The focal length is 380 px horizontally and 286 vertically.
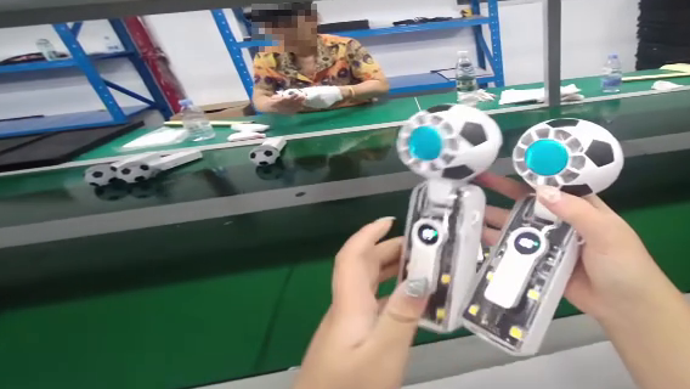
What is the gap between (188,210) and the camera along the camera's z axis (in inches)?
30.66

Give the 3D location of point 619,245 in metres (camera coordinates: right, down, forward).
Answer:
(0.148, 0.040, 0.190)

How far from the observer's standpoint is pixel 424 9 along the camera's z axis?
2.905 m

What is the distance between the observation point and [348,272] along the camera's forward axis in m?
0.223

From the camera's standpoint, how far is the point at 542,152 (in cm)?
20.3

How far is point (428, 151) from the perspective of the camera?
0.222 meters

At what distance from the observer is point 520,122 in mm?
1118

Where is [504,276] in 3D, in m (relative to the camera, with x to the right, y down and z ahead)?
(0.091, 0.063, 0.220)

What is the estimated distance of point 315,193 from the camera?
31.26 inches

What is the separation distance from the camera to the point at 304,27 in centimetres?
132.5

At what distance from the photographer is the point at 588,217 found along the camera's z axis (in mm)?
192

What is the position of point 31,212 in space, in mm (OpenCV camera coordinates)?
(-716, 32, 1180)
